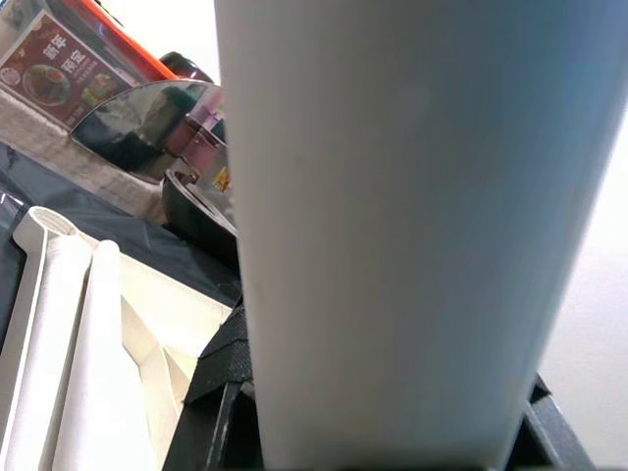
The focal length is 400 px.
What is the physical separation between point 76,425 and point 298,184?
0.269 meters

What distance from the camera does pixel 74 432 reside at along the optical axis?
239 millimetres

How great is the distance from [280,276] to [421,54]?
32 mm

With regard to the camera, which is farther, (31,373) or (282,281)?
(31,373)

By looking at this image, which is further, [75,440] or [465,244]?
[75,440]

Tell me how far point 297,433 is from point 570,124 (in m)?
0.057

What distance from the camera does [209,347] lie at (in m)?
0.080

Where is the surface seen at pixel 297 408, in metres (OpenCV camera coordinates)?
(-0.003, 0.026, 0.061)

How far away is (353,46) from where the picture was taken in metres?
0.043

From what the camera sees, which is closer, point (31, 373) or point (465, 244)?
point (465, 244)

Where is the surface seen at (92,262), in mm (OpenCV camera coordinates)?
(-243, 27, 436)

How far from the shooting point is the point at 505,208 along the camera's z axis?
1.83 inches

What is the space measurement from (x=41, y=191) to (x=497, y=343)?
0.695 meters

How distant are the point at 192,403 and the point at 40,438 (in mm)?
238

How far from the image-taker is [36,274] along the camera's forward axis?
1.270ft

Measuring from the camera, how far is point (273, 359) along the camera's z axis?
6.1 centimetres

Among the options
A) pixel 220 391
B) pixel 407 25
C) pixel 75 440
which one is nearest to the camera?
pixel 407 25

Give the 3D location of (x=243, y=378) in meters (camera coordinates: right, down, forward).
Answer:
(-0.013, 0.024, 0.070)

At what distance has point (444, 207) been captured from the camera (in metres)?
0.046

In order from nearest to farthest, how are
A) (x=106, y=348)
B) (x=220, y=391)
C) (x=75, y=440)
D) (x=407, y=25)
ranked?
(x=407, y=25) < (x=220, y=391) < (x=75, y=440) < (x=106, y=348)

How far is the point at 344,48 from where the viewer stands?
0.043 metres

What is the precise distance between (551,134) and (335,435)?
50 millimetres

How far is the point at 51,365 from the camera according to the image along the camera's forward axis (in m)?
0.288
